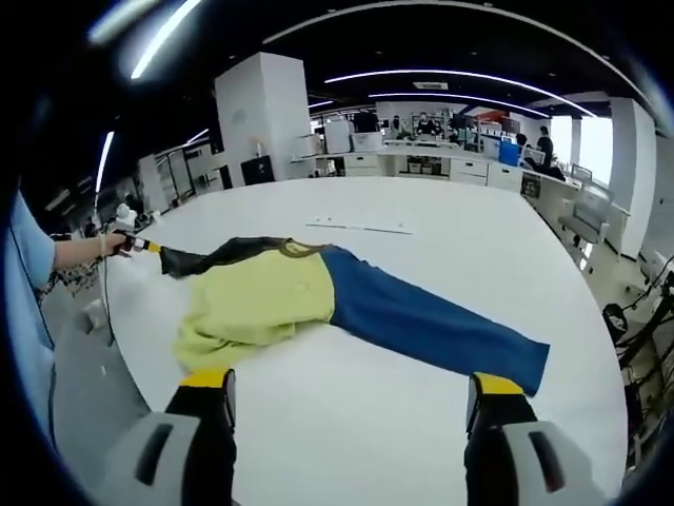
Tell me the distance between the camera and the spot at (415, 331).
[1] 26.7 cm [2] 182.8 cm [3] 50.7 cm [4] 96.3 cm
1
The spot at (460, 122) and the spot at (340, 123): which one is nearer to the camera?
[1] the spot at (340, 123) [2] the spot at (460, 122)
1
What distance is there between the spot at (278, 351) and the spot at (487, 260)?
[1] 40.0 cm [2] 73.9 cm [3] 136.4 cm [4] 252.1 cm
1
Compute the norm of the vector from the spot at (340, 123) to the spot at (460, 122).
[1] 428.6 cm [2] 269.3 cm
1
please estimate depth for the spot at (391, 374)
[1] 22.6 cm [2] 48.2 cm [3] 10.6 cm [4] 5.0 cm
1
